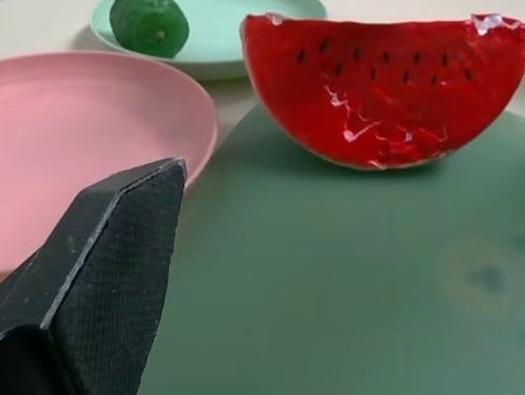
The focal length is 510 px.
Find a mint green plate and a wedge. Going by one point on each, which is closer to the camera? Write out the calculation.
Mint green plate: at (241, 0), depth ≈ 49.9 cm
Wedge: at (386, 91), depth ≈ 27.4 cm
Depths: 27.4 < 49.9
Closer: wedge
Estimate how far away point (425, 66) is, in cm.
27.0
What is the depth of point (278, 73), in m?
0.27
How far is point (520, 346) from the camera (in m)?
0.20
